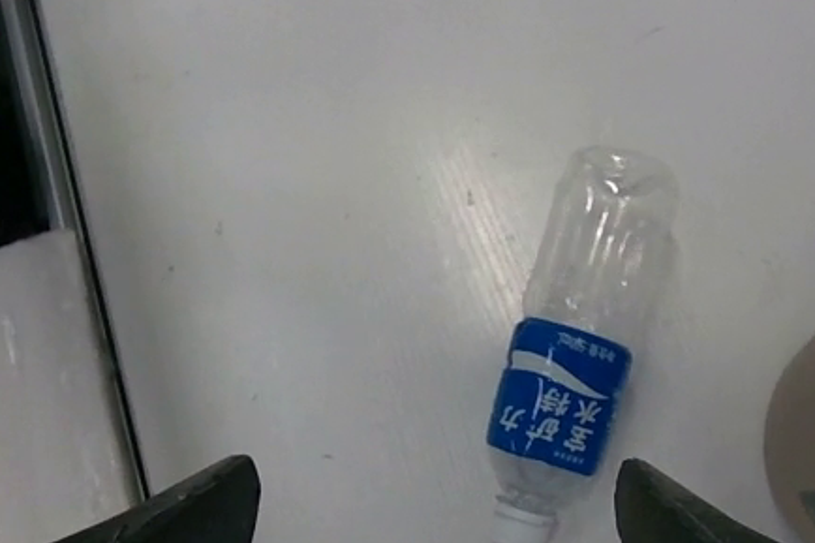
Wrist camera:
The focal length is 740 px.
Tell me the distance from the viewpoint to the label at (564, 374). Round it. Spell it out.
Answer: Thirty-six centimetres.
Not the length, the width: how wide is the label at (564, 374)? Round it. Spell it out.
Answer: Six centimetres.
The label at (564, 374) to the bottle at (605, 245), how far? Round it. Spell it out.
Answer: Ten centimetres.
